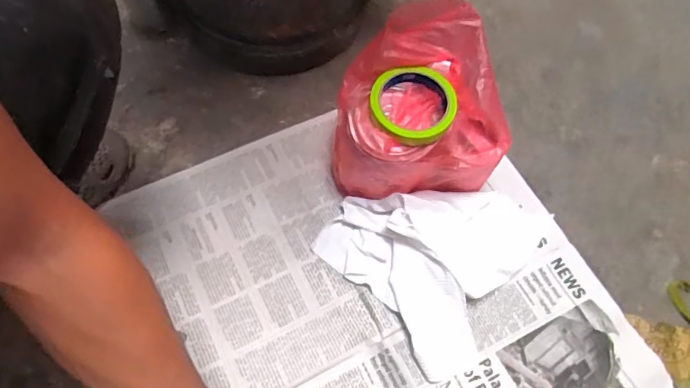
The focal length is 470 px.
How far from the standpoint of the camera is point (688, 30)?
0.832 m

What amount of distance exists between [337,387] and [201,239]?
9.77 inches

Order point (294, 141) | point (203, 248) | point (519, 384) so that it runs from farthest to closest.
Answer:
point (294, 141)
point (203, 248)
point (519, 384)

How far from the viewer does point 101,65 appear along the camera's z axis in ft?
1.043

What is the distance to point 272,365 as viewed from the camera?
535 mm

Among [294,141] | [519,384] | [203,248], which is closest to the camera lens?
[519,384]

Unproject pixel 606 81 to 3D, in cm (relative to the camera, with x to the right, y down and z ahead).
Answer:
(42.2, -18.2, 75.3)

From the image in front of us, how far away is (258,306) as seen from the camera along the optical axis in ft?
1.852

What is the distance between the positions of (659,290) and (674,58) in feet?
1.431

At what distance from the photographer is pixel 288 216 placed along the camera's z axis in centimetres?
61.3

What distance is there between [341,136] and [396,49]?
0.382 ft

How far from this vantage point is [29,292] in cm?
28.1

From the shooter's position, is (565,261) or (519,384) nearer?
(519,384)

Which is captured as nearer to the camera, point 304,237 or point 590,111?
point 304,237

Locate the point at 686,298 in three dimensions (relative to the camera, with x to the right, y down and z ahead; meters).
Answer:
(0.434, 0.133, 0.592)

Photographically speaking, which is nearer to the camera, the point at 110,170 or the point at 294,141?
the point at 110,170

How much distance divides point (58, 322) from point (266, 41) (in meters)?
0.493

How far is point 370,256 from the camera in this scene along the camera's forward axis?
0.585m

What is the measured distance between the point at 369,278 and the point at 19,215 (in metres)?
0.393

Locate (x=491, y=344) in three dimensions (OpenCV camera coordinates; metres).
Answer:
(0.175, 0.180, 0.556)

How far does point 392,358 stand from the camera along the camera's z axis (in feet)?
1.768

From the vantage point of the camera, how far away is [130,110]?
0.674 metres

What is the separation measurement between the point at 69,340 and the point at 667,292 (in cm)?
66.1
